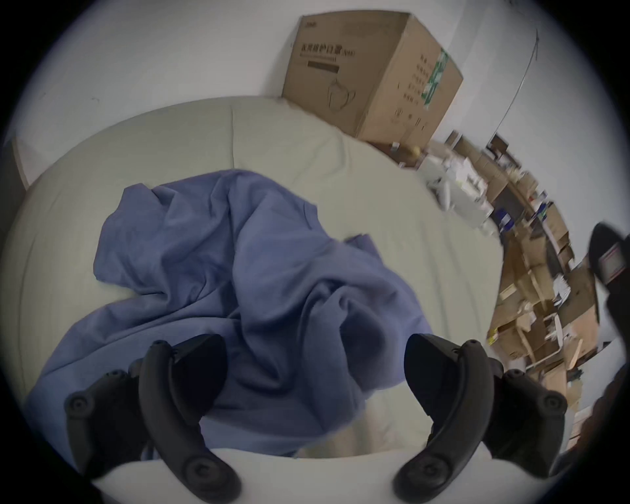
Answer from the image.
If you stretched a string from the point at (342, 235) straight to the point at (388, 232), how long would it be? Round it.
9 cm

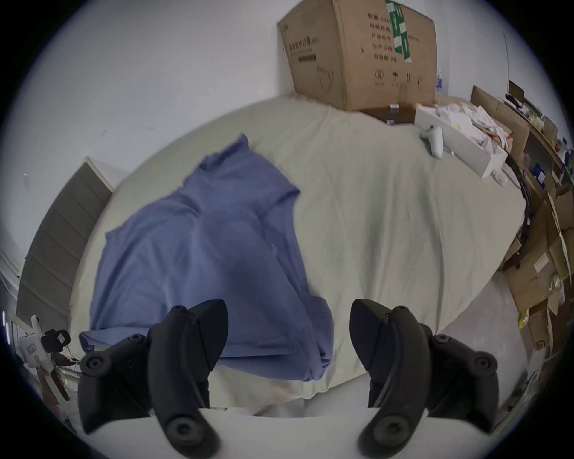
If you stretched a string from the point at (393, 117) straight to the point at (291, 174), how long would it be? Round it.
44 cm

